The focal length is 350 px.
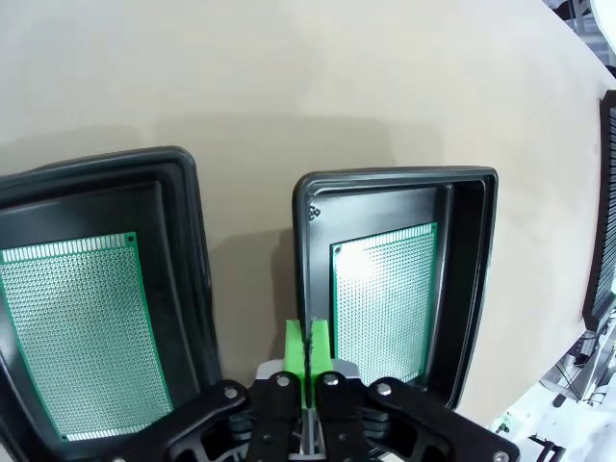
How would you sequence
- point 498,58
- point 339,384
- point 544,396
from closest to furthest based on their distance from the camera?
point 339,384, point 498,58, point 544,396

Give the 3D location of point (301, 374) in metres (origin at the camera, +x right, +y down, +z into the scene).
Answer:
(-0.002, 0.048, 0.113)

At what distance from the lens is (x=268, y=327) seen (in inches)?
7.92

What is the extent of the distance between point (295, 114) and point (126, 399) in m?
0.189

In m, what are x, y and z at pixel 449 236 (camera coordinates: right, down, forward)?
(0.083, 0.000, 0.193)

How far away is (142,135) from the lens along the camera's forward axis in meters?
0.149

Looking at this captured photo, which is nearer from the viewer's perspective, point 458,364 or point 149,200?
point 149,200

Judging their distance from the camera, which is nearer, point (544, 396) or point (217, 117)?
point (217, 117)

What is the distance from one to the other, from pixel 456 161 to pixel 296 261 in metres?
0.189

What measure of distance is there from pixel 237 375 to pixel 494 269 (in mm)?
262

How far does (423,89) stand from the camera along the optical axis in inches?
8.88

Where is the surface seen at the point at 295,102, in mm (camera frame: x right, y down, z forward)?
(-7, -74, 183)

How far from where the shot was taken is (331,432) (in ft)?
0.268

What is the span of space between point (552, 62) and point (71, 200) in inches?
20.20

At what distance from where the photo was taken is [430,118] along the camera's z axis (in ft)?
0.765

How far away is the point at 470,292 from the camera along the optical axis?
18.9 cm

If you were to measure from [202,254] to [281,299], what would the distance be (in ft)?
0.234

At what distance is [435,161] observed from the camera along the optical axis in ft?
0.795

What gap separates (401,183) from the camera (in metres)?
0.144

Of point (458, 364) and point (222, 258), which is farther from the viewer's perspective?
point (458, 364)

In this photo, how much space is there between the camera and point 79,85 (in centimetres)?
12.8

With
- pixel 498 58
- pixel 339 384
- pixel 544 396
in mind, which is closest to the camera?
pixel 339 384

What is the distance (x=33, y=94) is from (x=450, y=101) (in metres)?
0.275
